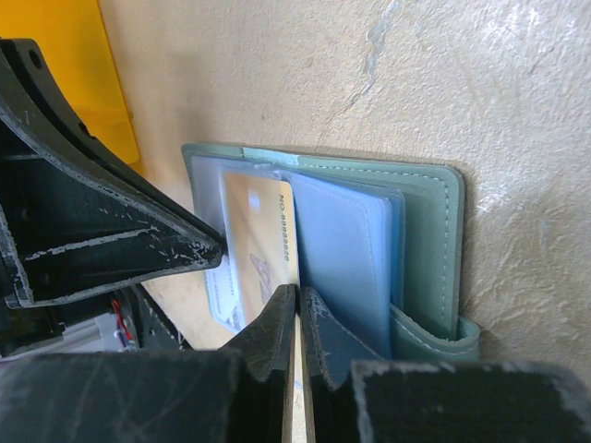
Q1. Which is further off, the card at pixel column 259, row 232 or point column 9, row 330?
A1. I think point column 9, row 330.

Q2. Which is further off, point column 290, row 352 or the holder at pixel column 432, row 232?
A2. I think the holder at pixel column 432, row 232.

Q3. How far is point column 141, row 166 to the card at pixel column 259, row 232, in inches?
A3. Close to 6.8 inches.

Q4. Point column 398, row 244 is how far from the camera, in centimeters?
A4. About 11.0 centimeters from the camera.

